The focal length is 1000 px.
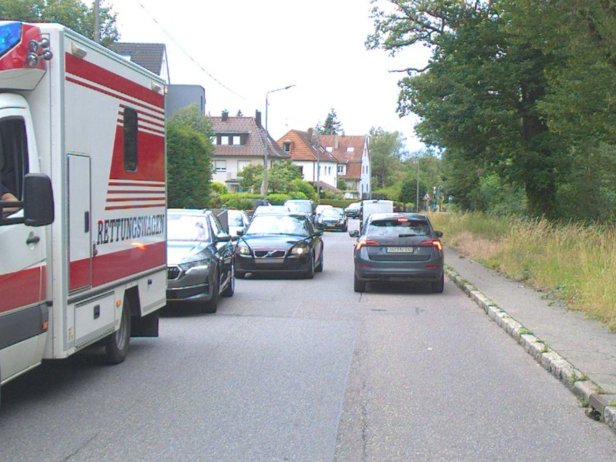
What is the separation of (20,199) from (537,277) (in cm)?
1413

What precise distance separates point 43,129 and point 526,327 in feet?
22.7

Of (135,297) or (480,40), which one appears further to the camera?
(480,40)

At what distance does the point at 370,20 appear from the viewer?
68270mm

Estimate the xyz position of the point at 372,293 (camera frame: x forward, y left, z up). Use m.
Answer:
(18.99, -1.23, -1.12)

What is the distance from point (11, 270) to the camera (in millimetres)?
6964

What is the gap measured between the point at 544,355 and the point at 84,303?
15.9 feet

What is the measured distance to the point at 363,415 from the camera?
7613mm

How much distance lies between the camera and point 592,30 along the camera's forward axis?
2541 centimetres

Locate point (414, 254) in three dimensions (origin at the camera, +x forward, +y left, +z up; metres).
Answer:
(17.82, -1.90, -0.39)

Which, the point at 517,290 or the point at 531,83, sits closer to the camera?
the point at 517,290

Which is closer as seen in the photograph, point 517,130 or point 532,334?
point 532,334

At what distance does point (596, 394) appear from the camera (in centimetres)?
797

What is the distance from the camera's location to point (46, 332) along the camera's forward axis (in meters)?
7.65

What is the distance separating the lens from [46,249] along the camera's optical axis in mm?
7674

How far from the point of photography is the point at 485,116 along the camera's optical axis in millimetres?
33246

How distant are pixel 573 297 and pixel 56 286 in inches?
382

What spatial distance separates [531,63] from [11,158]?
94.0ft

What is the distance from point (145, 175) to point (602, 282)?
7244 millimetres

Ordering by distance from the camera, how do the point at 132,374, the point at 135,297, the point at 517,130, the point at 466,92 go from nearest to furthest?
the point at 132,374
the point at 135,297
the point at 466,92
the point at 517,130

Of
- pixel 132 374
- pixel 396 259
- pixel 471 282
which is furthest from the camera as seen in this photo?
pixel 471 282

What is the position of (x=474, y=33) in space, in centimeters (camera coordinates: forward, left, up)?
(3450, -579, 655)

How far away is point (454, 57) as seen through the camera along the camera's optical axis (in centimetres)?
3619
